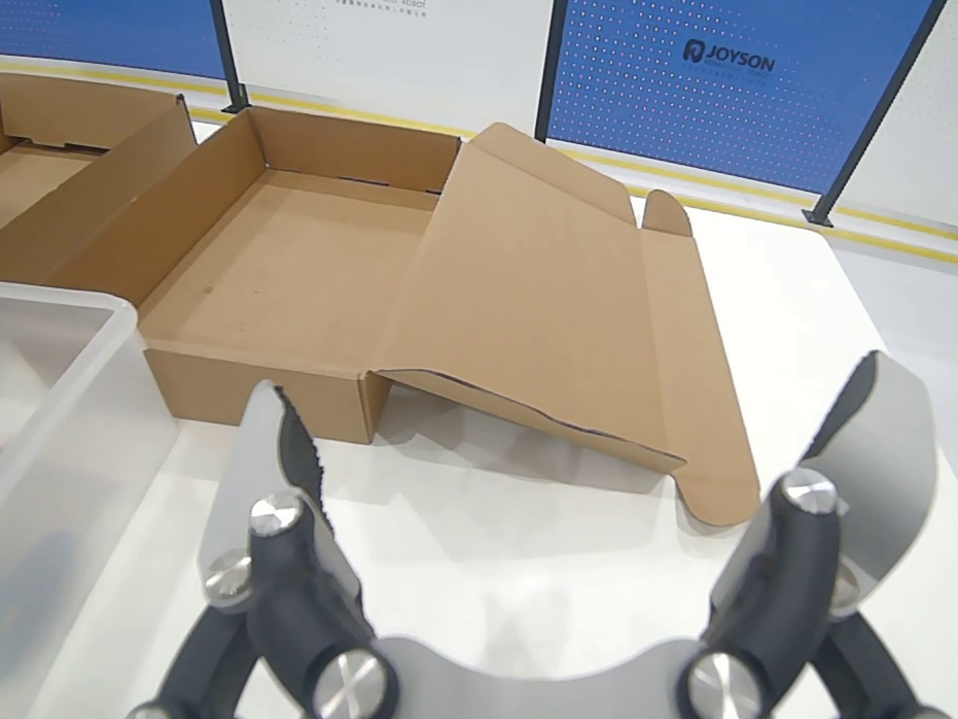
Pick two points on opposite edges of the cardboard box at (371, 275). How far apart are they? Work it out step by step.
True span ≈ 48.0 cm
Opposite edges: (110, 223), (721, 347)
Span in pixels = √((721 - 110)² + (347 - 223)²) = 623 px
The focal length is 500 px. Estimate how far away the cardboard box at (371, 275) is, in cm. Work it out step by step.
Depth = focal length · true span / span in pixels = 500 · 48.0 / 623 = 38.5 cm
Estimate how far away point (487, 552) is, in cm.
28.1
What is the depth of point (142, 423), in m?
0.262
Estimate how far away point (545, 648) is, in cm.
25.3
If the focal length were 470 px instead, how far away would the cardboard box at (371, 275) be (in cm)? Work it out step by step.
Depth = focal length · true span / span in pixels = 470 · 48.0 / 623 = 36.2 cm
